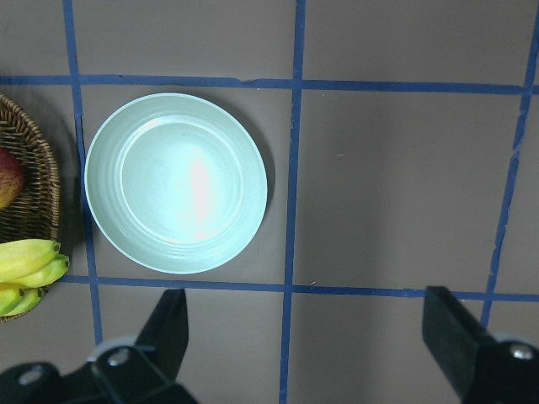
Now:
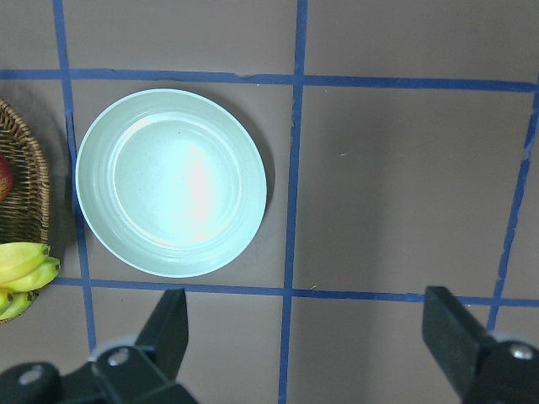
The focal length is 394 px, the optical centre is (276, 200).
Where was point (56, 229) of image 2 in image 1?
[64, 228]
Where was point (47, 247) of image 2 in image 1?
[58, 244]
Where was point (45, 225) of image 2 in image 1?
[55, 223]
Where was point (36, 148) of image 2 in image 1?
[47, 150]
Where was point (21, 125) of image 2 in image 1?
[33, 128]
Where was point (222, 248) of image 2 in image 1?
[225, 246]
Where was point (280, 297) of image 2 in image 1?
[281, 293]
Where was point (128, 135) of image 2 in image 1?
[135, 137]
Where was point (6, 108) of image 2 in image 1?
[19, 112]
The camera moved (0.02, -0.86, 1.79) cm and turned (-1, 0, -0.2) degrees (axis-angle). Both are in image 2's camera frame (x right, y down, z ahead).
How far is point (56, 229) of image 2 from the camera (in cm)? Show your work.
Same point in image 1: (64, 228)
Lens distortion: small
Corrected for the turn = (64, 228) rotated by (1, 0, 0.2) degrees = (64, 220)
Shift in y = 220 - 229 = -9 px, too small to triangulate
Estimated depth: about 44.5 cm
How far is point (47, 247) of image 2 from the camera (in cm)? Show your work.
Same point in image 1: (58, 244)
Lens distortion: small
Corrected for the turn = (58, 244) rotated by (1, 0, 0.2) degrees = (58, 236)
Shift in x = 58 - 47 = 11 px
Pixels from centre = 58 - 276 = -218 px
Depth = (focal length * move right - pixels from centre * move ahead) / shift = (394 * 0.02 - (-218) * 1.79) / 11 = (7.88 - (-390.22)) / 11 = 398.1 / 11 = 36.2 cm
